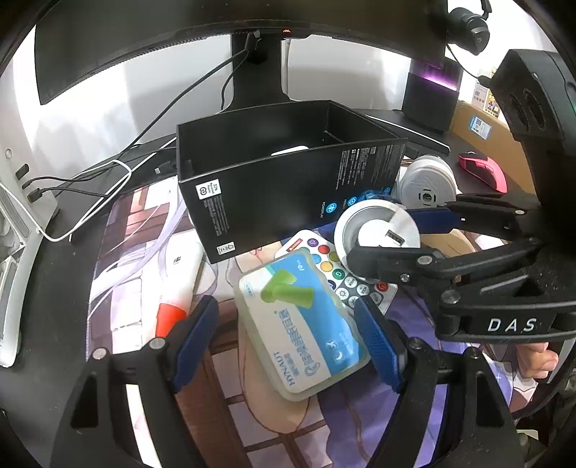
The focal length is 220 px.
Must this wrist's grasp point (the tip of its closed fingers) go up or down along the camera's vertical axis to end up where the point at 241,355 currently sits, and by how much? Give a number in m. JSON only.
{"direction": "down", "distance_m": 0.034}

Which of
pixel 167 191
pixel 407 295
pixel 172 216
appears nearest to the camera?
pixel 407 295

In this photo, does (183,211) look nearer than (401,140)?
No

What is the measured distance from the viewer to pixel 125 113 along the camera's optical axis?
14.97 inches

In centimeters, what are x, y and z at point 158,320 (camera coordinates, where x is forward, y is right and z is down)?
(11.0, -7.6, 4.9)

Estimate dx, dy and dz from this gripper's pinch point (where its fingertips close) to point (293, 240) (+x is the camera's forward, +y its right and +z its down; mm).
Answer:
(35, 6, -34)

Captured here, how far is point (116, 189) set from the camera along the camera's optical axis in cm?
21.4

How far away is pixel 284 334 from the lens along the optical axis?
0.347ft

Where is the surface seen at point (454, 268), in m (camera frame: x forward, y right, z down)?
(0.070, 0.068, 0.012)

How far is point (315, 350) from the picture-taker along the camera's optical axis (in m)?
0.100

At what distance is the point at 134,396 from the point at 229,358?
75 millimetres

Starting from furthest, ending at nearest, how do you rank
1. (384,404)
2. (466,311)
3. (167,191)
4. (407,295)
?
(167,191)
(407,295)
(384,404)
(466,311)

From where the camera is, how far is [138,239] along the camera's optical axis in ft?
0.575

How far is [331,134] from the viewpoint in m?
0.242

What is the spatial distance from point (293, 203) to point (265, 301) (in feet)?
0.228

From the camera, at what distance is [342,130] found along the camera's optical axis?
8.72 inches

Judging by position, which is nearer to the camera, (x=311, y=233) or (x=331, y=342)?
(x=331, y=342)

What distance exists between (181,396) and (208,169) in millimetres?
213

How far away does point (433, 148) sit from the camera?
1.081 ft

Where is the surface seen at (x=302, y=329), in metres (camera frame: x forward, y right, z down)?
(0.107, 0.008, 0.046)

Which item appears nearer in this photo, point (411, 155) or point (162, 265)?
point (162, 265)

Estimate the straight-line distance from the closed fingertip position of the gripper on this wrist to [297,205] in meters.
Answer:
0.064

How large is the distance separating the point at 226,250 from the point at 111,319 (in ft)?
0.366

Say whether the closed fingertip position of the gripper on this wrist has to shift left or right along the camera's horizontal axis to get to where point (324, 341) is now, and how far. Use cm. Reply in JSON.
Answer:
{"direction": "right", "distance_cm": 2.0}

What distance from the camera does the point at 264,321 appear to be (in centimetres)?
11.0

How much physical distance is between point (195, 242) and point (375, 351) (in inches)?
5.14

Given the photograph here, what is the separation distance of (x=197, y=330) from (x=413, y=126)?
55.4 centimetres
